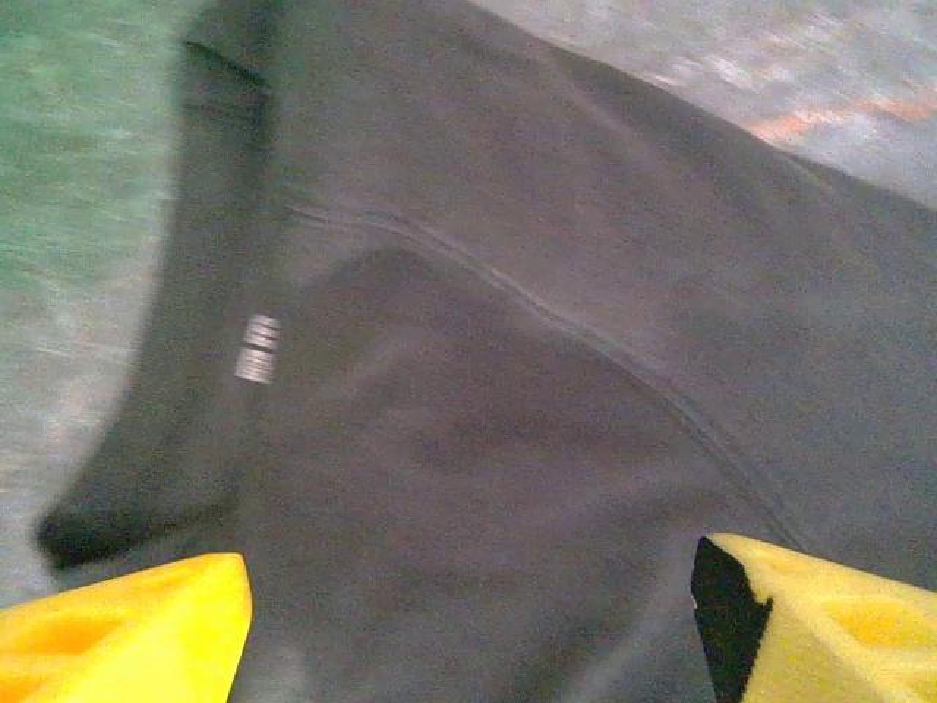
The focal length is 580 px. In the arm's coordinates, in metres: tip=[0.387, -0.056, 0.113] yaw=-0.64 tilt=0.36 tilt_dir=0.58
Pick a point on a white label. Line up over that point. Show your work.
White label: at (258, 349)
Spot straight below the gripper: (432, 423)
Gap right in the image ≈ -0.057 m
Gap up in the image ≈ 0.028 m
Image right, in the arm's axes = (cos(yaw), sin(yaw)) = (cos(-0.64), sin(-0.64)) = (0.802, -0.597)
Image up, in the arm's axes = (-sin(yaw), cos(yaw)) = (0.597, 0.802)
Move = gap right * image right + gap up * image up = -0.057 * (0.802, -0.597) + 0.028 * (0.597, 0.802) = (-0.029, 0.056) m
Goal = tip + move = (0.387, -0.056) + (-0.029, 0.056) = (0.358, 0.000) m
Length of the move = sqrt((-0.029)^2 + 0.056^2) = 0.063 m
Already lined up (within 0.02 m)? 0.063 >= 0.02, so no
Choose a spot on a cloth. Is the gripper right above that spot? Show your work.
Cloth: at (513, 410)
Spot straight below the gripper: (432, 423)
Gap right in the image ≈ 0.028 m
Gap up in the image ≈ 0.003 m
Image right, in the arm's axes = (cos(yaw), sin(yaw)) = (cos(-0.64), sin(-0.64)) = (0.802, -0.597)
Image up, in the arm's axes = (-sin(yaw), cos(yaw)) = (0.597, 0.802)
Move = gap right * image right + gap up * image up = 0.028 * (0.802, -0.597) + 0.003 * (0.597, 0.802) = (0.024, -0.014) m
Goal = tip + move = (0.387, -0.056) + (0.024, -0.014) = (0.411, -0.070) m
Length of the move = sqrt(0.024^2 + (-0.014)^2) = 0.028 m
Lined up (within 0.02 m)? 0.028 >= 0.02, so no
